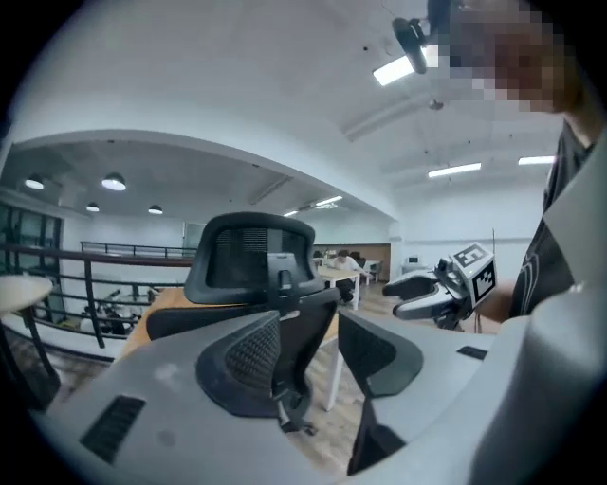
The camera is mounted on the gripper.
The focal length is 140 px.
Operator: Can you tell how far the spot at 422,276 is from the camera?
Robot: 23.0 centimetres
